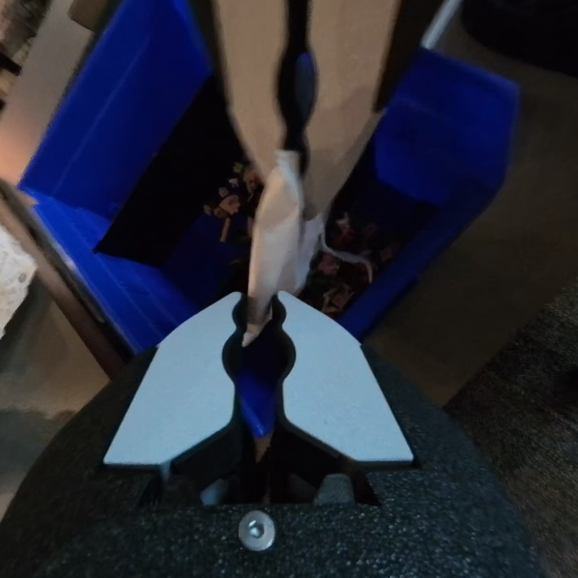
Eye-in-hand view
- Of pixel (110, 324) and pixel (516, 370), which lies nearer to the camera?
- Pixel (110, 324) sits closer.
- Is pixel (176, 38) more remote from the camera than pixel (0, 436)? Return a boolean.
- false
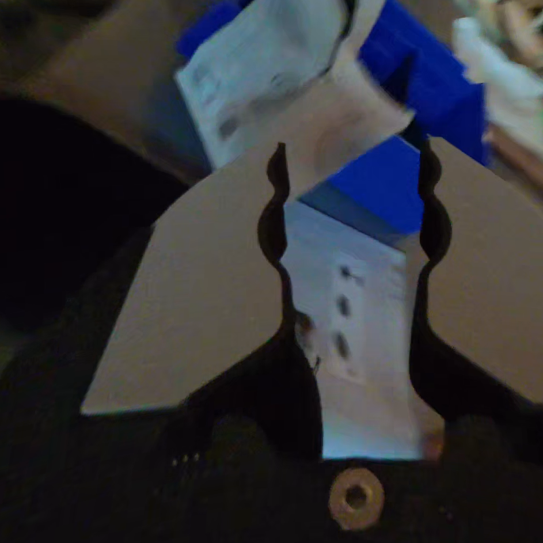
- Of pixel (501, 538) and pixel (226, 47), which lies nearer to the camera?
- Pixel (501, 538) sits closer.
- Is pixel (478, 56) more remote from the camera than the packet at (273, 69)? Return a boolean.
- true
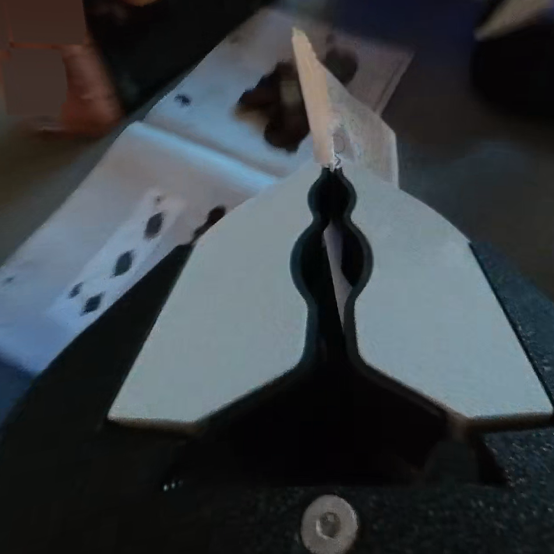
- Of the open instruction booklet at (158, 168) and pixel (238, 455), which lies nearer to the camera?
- Pixel (238, 455) sits closer.
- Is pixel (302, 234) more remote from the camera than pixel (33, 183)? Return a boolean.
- false
